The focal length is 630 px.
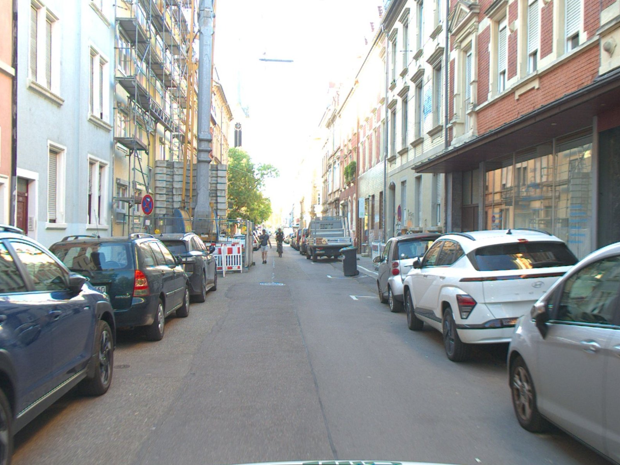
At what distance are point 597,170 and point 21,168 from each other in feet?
40.9

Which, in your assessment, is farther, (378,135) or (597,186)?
(378,135)

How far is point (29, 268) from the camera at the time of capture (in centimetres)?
459

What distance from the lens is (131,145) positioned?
79.3 ft

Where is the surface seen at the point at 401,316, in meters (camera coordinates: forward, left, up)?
(12.15, -1.77, -1.56)

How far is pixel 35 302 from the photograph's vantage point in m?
4.33

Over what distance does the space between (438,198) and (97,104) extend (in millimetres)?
12652

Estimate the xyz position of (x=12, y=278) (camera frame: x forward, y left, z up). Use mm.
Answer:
(4297, 2025, -295)

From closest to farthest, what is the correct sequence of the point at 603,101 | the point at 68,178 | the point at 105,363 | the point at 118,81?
the point at 105,363, the point at 603,101, the point at 68,178, the point at 118,81

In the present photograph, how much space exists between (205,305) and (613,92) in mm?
8605

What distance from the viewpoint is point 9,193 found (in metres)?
14.2

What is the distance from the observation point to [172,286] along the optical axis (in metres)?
9.96

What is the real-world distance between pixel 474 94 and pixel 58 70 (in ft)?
39.2

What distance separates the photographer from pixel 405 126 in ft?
97.3

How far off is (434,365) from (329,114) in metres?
64.7

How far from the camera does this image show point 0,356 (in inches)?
144

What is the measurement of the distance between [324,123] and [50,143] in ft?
201

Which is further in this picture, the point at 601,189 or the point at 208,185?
the point at 208,185

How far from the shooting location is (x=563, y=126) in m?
12.3

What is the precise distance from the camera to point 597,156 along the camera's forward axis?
35.3 feet

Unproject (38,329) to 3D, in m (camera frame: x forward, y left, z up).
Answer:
(4.25, 1.83, -0.63)

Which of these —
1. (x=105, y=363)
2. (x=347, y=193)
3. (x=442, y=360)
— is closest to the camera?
(x=105, y=363)

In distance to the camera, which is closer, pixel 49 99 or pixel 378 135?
pixel 49 99
